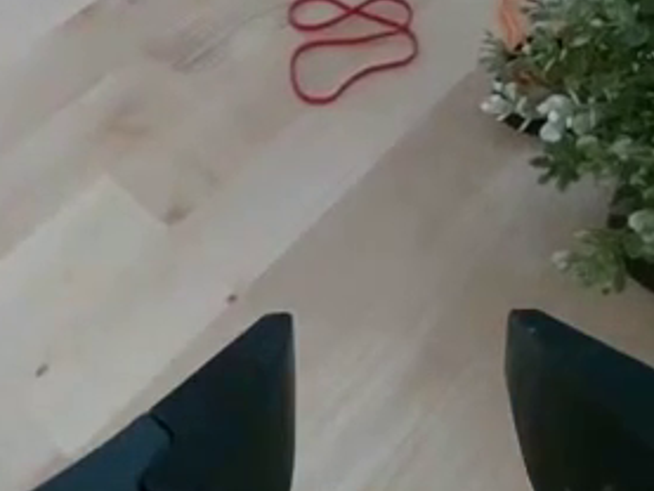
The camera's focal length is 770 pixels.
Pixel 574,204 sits 36 cm from the camera.
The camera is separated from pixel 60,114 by 38 cm.
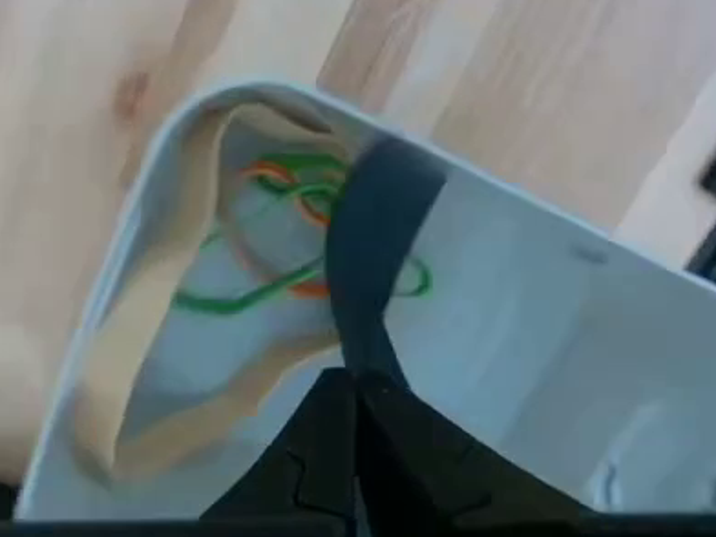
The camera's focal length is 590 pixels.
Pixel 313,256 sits 22 cm from the camera.
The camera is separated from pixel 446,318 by 25 cm.
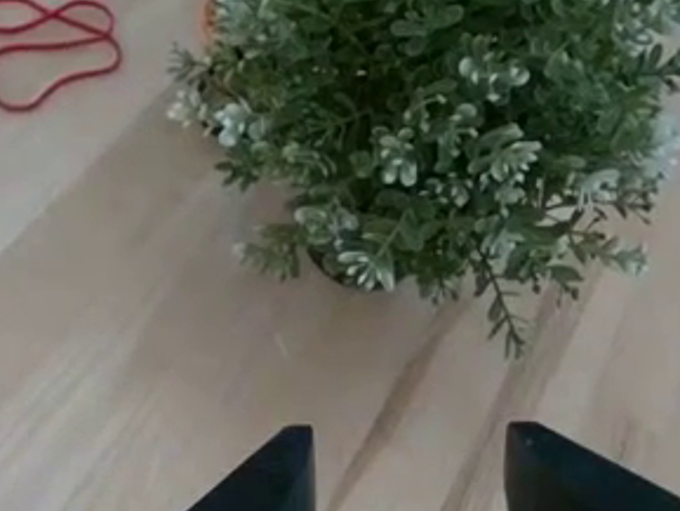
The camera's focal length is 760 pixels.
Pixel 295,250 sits 26 cm from the camera.
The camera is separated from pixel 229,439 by 33 cm.
